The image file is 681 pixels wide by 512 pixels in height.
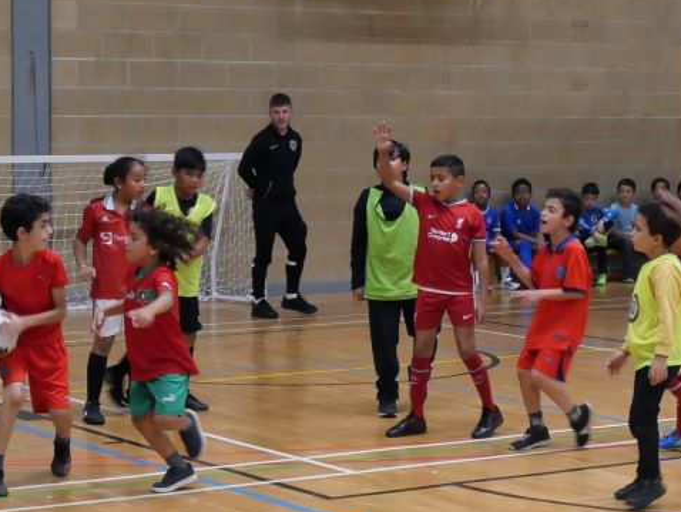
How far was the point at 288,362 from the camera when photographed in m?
19.6

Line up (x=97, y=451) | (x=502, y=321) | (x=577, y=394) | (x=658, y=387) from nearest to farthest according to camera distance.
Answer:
1. (x=658, y=387)
2. (x=97, y=451)
3. (x=577, y=394)
4. (x=502, y=321)

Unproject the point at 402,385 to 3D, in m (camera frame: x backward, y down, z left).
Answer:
(-17.84, 0.87, -0.42)

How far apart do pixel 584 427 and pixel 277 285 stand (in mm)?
13600

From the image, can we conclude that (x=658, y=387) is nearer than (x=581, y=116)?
Yes

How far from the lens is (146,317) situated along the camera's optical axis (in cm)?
1141

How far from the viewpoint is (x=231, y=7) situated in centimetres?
2671

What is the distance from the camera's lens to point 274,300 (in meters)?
26.8

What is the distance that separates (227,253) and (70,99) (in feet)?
9.07

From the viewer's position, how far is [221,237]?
27125 millimetres

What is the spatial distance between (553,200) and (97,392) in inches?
135

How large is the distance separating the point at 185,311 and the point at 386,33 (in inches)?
514

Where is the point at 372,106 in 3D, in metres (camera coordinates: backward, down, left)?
(-28.14, -1.59, -0.34)

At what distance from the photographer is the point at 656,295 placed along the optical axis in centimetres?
1190

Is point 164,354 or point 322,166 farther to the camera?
point 322,166

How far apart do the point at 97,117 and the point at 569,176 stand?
274 inches

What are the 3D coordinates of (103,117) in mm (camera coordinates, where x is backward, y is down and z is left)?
(-25752, -1342, 2304)

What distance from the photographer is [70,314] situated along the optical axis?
2410cm

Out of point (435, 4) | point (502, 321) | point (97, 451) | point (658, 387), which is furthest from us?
point (435, 4)

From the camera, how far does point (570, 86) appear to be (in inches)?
1200

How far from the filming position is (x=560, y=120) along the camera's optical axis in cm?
3038

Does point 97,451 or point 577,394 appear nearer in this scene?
point 97,451

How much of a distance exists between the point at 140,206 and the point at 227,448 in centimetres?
140
